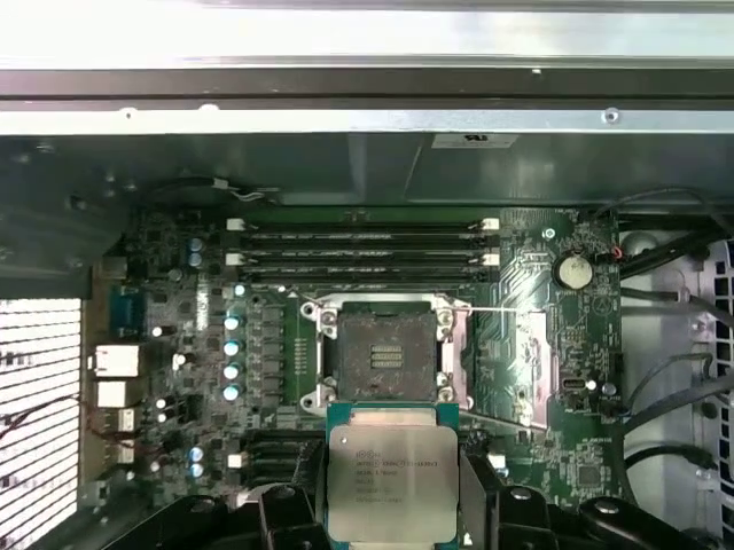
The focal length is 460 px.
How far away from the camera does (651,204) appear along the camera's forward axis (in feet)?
0.900

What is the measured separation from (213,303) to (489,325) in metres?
0.168

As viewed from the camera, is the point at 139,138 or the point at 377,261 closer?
the point at 139,138

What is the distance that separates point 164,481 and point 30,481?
0.084 m

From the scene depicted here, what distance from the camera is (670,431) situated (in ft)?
0.938

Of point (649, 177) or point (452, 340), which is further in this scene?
point (452, 340)

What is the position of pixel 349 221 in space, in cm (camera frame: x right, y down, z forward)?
(-1.0, -3.6, 27.7)

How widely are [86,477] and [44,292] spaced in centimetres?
10.4

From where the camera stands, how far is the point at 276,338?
10.78 inches

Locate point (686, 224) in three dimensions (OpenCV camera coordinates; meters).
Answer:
(0.207, -0.037, 0.290)

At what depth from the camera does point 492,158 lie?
0.190m

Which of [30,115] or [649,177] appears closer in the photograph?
[30,115]

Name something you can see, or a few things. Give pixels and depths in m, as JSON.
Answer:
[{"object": "cpu", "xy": [395, 482], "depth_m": 0.150}, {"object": "socket", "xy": [384, 355], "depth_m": 0.272}]

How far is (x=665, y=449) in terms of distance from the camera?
280 mm

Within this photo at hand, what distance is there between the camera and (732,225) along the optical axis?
27.3 centimetres

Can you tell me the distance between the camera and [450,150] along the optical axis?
17.9 centimetres

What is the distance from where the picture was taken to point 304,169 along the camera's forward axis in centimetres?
20.7

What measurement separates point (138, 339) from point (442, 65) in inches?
8.91
